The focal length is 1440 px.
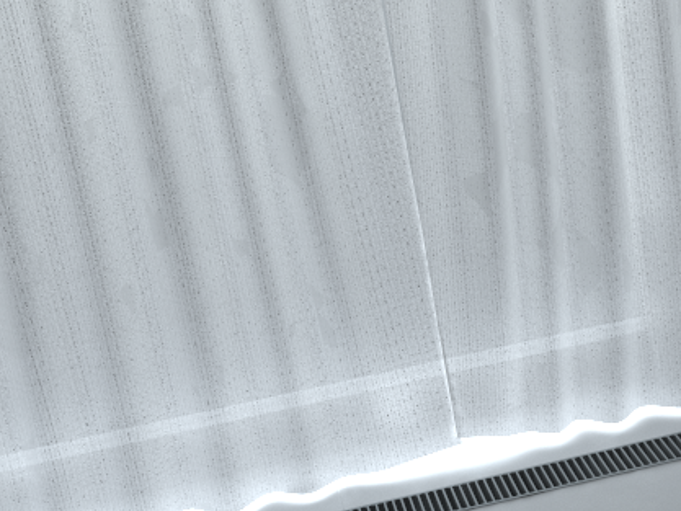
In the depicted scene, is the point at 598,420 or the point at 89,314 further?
the point at 598,420

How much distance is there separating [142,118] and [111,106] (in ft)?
0.29

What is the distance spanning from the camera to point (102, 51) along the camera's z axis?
264 cm

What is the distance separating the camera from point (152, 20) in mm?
2598

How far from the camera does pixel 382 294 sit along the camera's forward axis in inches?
111

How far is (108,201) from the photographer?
2.70 metres

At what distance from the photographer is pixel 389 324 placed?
283cm

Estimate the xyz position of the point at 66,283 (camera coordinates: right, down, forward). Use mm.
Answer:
(-503, 51, 2745)

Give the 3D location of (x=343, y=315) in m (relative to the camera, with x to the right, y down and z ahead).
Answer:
(0.01, 0.12, 2.77)

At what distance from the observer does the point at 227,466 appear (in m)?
2.83

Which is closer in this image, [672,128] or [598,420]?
[672,128]

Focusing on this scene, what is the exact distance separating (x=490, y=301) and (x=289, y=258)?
1.31 feet

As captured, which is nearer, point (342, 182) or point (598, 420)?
point (342, 182)

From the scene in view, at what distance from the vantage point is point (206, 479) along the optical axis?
286 centimetres

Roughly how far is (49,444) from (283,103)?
78cm

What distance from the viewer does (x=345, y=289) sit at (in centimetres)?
276

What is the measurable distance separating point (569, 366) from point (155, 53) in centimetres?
103

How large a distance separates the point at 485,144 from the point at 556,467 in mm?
660

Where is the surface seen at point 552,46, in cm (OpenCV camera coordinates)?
(41, -40, 274)

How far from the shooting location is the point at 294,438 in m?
2.84

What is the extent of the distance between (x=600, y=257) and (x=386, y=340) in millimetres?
453
